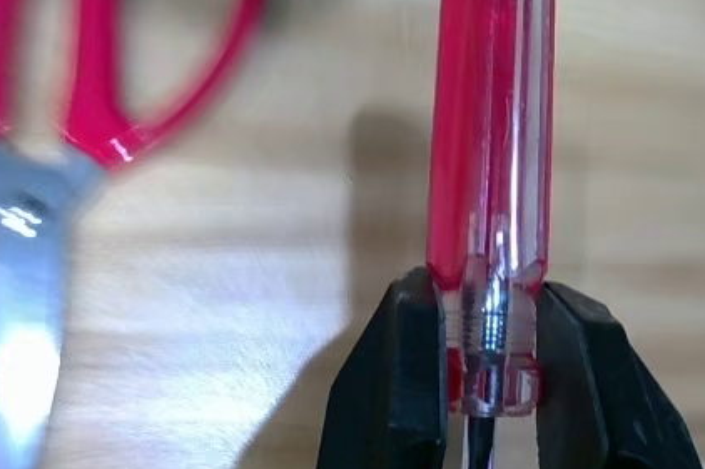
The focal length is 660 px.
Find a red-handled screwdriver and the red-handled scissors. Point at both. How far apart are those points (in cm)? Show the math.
Red-handled screwdriver: at (488, 217), depth ≈ 11.5 cm
Red-handled scissors: at (24, 197), depth ≈ 13.2 cm
Offset in the image plane ≈ 9.3 cm
Depth offset = 13.2 - 11.5 = 1.7 cm
Distance = sqrt(offset in the image plane^2 + depth offset^2) = sqrt(9.3^2 + 1.7^2) = 9.5 cm
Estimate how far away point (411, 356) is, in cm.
9.0
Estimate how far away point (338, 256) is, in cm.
14.9
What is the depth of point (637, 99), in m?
0.196
